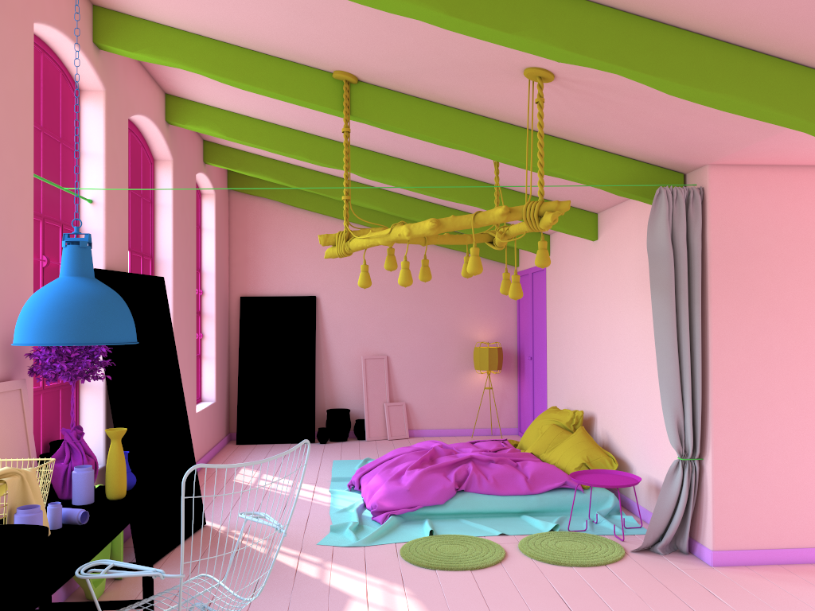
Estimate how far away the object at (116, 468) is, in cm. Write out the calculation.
Opposite edges: (116, 427), (116, 499)
Physical span ≈ 40.1 cm
Span in the image = 499 - 427 = 72 px
Focal length ≈ 710 px
Depth = focal length · physical span / span in the image = 710 · 40.1 / 72 = 395.4 cm
